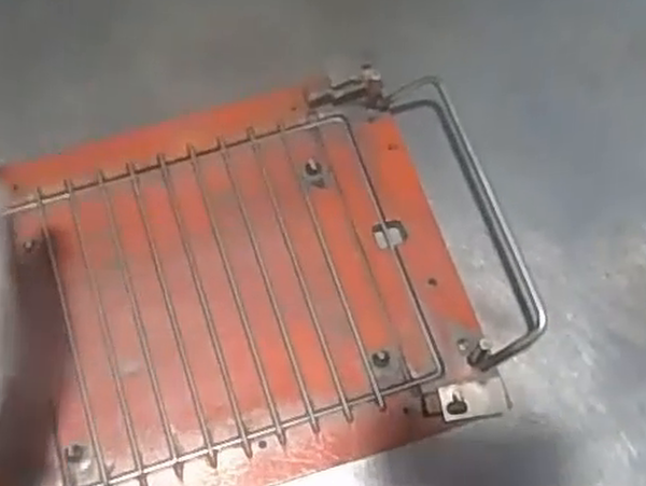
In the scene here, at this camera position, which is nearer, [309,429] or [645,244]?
[309,429]

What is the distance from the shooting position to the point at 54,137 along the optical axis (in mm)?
536

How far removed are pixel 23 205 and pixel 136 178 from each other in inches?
2.79

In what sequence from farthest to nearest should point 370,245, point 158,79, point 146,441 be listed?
point 158,79, point 370,245, point 146,441

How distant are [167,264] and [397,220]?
5.70 inches

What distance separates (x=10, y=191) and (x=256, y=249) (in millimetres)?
159

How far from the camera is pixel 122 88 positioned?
1.847 ft

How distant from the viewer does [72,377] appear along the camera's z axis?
0.47 metres

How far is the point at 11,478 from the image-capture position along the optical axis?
17.69 inches

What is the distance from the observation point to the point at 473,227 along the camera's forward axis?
52.3 cm

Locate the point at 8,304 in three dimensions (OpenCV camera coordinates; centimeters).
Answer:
(-14.7, 2.9, 37.5)

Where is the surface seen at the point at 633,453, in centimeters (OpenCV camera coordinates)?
(17.9, 12.1, 46.8)

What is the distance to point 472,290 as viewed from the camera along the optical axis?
1.658 feet

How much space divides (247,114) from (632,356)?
28.4cm

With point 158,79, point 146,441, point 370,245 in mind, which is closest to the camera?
point 146,441

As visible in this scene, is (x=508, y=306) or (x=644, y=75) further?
(x=644, y=75)

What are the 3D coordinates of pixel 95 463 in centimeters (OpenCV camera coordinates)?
(-12.8, 12.4, 44.8)

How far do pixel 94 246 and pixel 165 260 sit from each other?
1.78 inches

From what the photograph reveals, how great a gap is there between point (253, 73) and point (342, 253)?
0.15 metres

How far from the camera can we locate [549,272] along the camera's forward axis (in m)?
0.51

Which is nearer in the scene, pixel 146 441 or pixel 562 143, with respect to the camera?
pixel 146 441

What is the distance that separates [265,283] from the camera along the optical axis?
1.609 feet

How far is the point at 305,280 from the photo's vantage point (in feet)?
1.62
